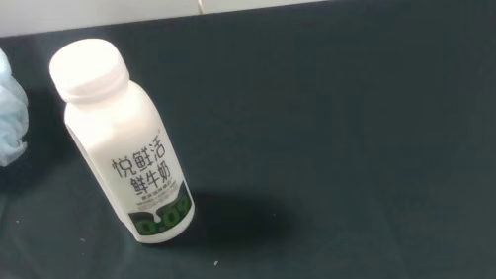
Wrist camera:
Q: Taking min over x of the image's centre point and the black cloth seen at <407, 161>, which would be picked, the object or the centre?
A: the centre
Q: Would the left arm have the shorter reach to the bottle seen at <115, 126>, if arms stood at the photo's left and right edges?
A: yes
